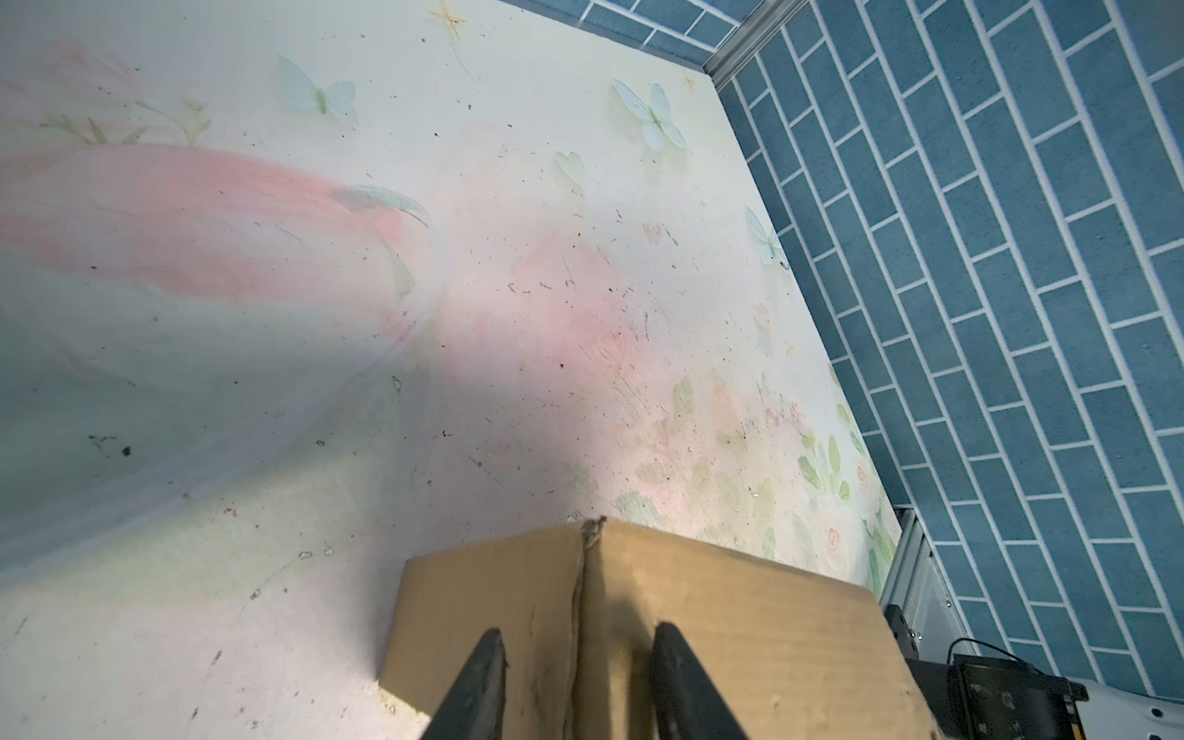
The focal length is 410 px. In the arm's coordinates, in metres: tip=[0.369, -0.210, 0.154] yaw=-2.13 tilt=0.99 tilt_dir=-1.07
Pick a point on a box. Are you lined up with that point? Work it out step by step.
Box: at (577, 589)
Spot straight below the gripper: (572, 645)
Error right in the picture ~ -0.002 m
Error up in the picture ~ 0.011 m
Picture right, in the arm's axes = (cos(yaw), sin(yaw)) = (cos(-2.13), sin(-2.13)) = (-0.531, -0.848)
Picture up, in the arm's axes = (-sin(yaw), cos(yaw)) = (0.848, -0.531)
Move = error right * picture right + error up * picture up = -0.002 * (-0.531, -0.848) + 0.011 * (0.848, -0.531) = (0.010, -0.004) m
Goal = tip + move = (0.369, -0.210) + (0.010, -0.004) = (0.379, -0.214) m
Length of the move = sqrt(0.010**2 + (-0.004)**2) = 0.011 m
Lined up (within 0.02 m)? 0.011 < 0.02, so yes
